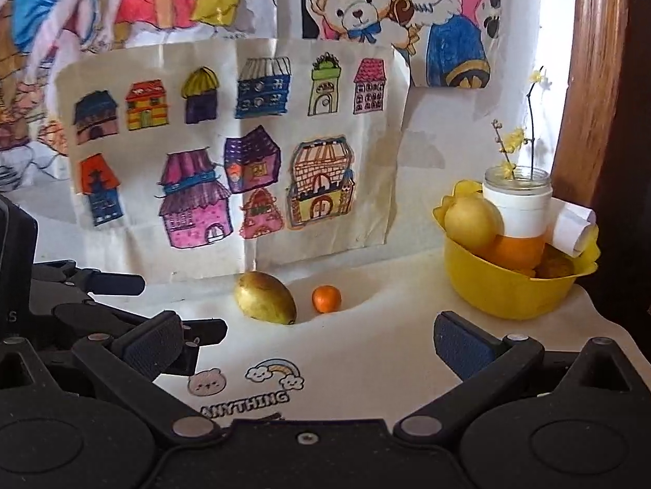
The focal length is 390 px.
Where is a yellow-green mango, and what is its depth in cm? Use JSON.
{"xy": [266, 297], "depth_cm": 40.2}
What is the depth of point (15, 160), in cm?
31.3
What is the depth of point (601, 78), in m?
0.341
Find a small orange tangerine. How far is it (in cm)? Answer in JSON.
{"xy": [326, 298], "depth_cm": 42.8}
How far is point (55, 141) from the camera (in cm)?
32.1
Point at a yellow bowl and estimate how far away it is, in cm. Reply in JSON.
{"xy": [502, 294], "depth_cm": 36.9}
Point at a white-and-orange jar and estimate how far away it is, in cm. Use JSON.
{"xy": [518, 206], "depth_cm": 36.3}
